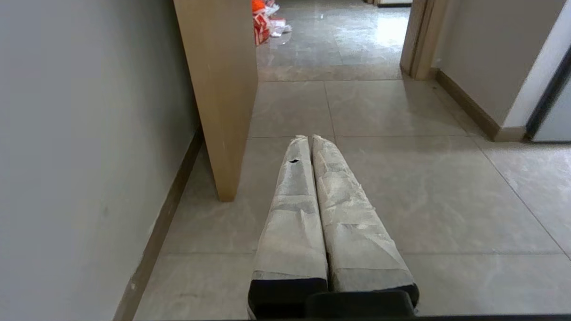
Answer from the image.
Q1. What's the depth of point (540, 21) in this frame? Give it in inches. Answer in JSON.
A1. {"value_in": 43.2}

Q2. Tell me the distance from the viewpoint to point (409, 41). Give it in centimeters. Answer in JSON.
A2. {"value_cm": 185.2}

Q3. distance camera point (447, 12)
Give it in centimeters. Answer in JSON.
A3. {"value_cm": 161.7}

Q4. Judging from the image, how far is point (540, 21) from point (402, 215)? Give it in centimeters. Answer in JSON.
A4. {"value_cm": 85.9}

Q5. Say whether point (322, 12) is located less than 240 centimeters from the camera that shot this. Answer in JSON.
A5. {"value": false}

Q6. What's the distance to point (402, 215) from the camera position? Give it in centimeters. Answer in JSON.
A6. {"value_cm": 101.7}

